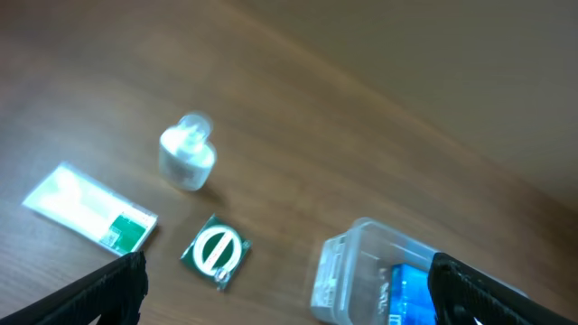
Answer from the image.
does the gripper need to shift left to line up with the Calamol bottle Yes
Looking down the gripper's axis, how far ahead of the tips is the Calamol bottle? 210mm
